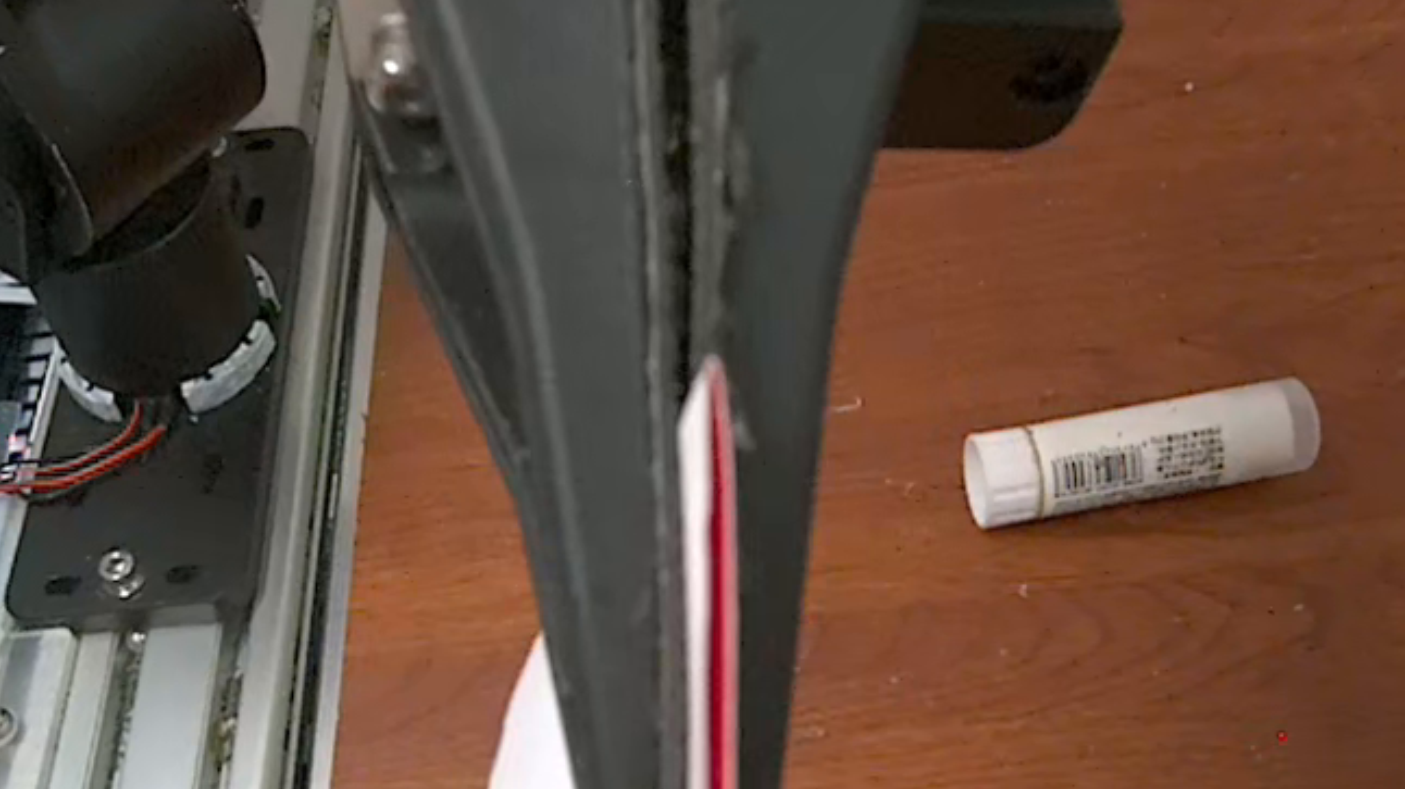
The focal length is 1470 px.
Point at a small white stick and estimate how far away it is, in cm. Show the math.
Location: (1140, 451)
Endpoints: (965, 486), (1320, 420)
Apparent span = sqrt((1320 - 965)**2 + (486 - 420)**2) = 361 px
Physical span ~ 10.3 cm
Distance = focal length * physical span / apparent span = 1470 * 10.3 / 361 = 41.9 cm
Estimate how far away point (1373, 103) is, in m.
0.523
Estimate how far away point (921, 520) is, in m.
0.427
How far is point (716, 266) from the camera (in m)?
0.084
